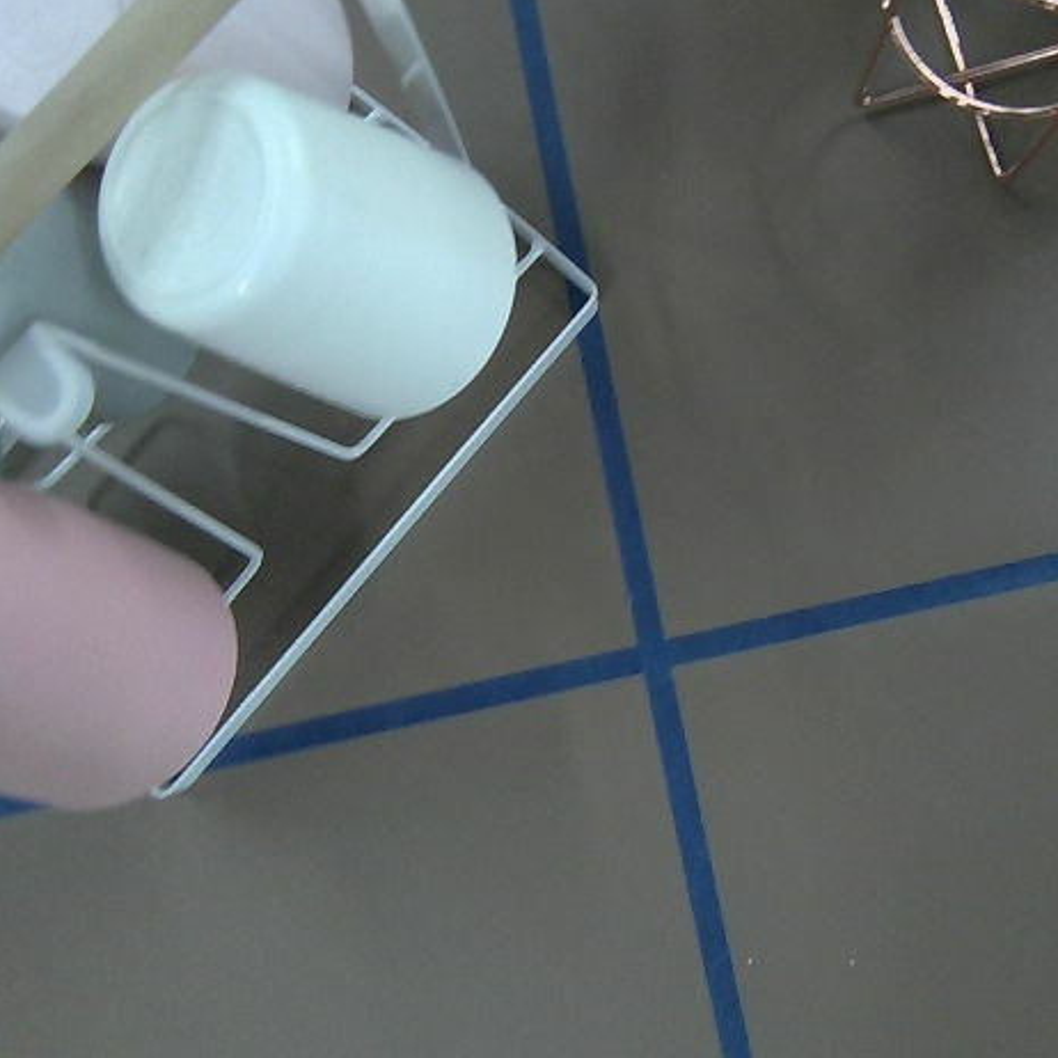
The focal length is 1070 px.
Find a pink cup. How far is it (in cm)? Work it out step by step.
Position in the image: (79, 640)
Edge pixels: (30, 797), (91, 515)
Apparent span = √((91 − 30)² + (797 − 515)²) = 289 px
Physical span ≈ 7.4 cm
Depth = focal length × physical span ÷ apparent span = 1070 × 7.4 ÷ 289 = 27.4 cm
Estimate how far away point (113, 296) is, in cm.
25.9
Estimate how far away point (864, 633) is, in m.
0.38
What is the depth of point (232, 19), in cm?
26.8
